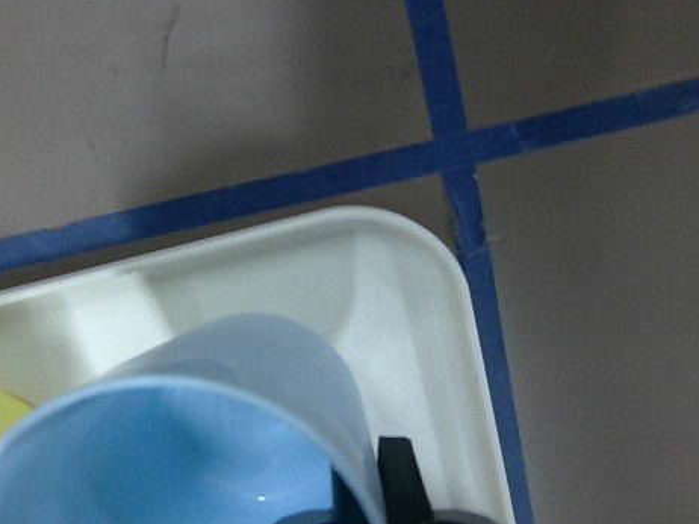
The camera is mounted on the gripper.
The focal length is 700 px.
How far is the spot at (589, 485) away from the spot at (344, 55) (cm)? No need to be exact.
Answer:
roughly 17 centimetres
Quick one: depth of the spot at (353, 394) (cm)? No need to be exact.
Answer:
That's 19 centimetres.
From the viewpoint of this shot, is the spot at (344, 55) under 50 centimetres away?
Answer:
yep
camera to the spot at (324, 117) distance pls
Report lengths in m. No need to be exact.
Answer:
It's roughly 0.20 metres from the lens.
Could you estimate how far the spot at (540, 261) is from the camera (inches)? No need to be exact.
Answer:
Estimated at 9 inches.
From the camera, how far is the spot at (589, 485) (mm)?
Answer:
I'd say 250 millimetres.
